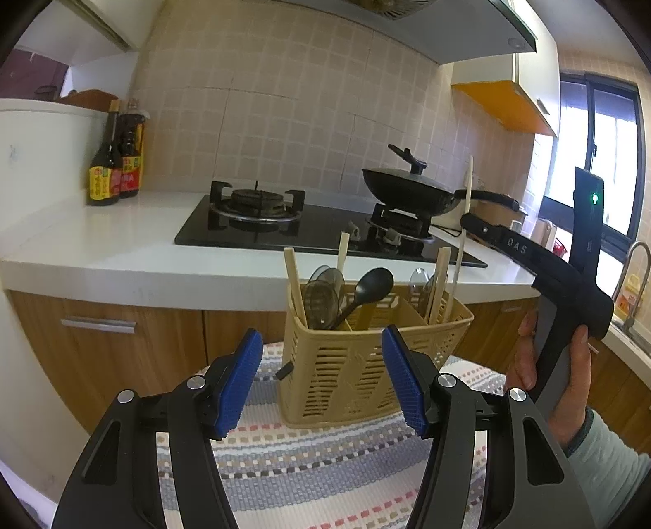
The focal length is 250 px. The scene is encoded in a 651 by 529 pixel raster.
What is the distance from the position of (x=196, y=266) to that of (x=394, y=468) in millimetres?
326

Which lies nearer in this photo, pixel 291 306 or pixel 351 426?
pixel 291 306

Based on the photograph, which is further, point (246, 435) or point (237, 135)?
point (237, 135)

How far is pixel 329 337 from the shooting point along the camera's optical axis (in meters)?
0.177

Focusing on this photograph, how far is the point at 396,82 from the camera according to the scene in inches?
31.07

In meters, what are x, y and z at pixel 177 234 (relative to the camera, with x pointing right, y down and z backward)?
(-0.229, -0.047, -0.345)

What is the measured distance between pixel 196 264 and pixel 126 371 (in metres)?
0.247

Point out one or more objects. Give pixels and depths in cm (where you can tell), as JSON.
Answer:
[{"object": "black spoon", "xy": [371, 287], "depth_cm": 23.5}, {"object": "tan slotted utensil basket", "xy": [365, 368], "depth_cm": 20.9}, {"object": "lidded black wok", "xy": [406, 190], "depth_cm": 60.0}, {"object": "black gas hob", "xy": [307, 231], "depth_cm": 50.8}, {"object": "striped woven mat", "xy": [307, 454], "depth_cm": 20.5}, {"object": "white counter", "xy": [96, 239]}]

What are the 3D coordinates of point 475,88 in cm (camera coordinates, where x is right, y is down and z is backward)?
(66.1, -78.0, -77.5)

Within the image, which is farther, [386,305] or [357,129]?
[357,129]

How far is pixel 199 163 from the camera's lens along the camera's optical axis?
0.710 m

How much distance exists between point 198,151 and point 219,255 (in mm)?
573

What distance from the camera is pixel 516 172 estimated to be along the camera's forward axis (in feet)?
3.445

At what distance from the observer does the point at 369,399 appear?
0.776ft

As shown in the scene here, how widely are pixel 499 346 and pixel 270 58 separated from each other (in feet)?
4.139

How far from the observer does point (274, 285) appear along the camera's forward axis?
0.307 metres

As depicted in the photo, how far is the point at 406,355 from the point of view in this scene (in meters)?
0.091

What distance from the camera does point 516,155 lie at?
1029mm
